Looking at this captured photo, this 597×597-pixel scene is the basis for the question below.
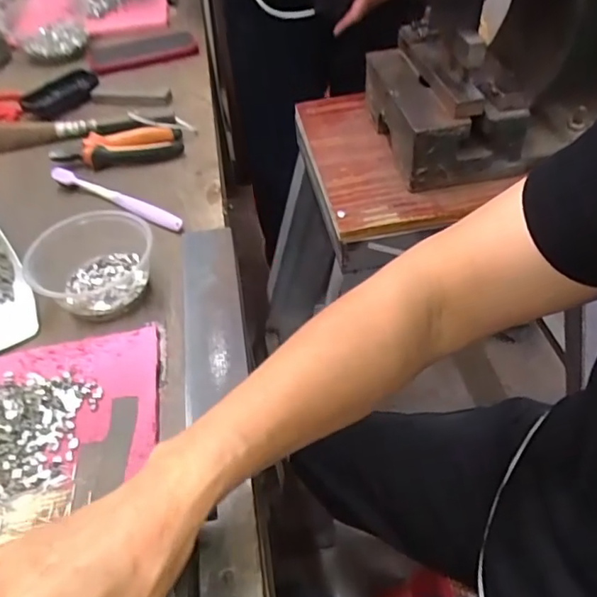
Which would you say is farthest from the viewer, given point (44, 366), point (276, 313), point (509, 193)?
point (276, 313)

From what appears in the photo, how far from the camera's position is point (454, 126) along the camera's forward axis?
1.854 feet

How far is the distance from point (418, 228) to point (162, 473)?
41.7 centimetres

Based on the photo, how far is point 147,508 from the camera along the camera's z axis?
0.849 ft

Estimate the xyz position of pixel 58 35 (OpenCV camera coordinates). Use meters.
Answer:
(-0.359, -0.393, 0.800)

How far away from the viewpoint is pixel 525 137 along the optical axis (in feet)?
1.950

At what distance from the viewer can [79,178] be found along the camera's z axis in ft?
1.934

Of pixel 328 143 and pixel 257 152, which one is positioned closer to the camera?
pixel 328 143

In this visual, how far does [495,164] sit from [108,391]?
47.6 cm

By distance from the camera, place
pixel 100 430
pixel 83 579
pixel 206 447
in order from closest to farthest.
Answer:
pixel 83 579, pixel 206 447, pixel 100 430

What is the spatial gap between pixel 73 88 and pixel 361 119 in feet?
1.321

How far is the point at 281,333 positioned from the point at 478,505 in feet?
2.269

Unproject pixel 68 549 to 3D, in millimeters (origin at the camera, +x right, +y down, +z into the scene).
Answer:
(-106, 115, 246)

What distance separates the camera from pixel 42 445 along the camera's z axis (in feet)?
1.227

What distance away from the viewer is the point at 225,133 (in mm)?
1688

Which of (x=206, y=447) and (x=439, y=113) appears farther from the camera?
(x=439, y=113)

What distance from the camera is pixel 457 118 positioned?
565 millimetres

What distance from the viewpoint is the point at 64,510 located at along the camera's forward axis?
346mm

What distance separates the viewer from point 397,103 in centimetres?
61.7

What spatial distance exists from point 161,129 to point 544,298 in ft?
1.626

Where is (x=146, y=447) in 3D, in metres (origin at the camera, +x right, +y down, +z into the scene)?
(-0.106, 0.104, 0.373)

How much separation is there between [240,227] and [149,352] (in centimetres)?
130.3

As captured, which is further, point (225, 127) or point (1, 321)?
point (225, 127)
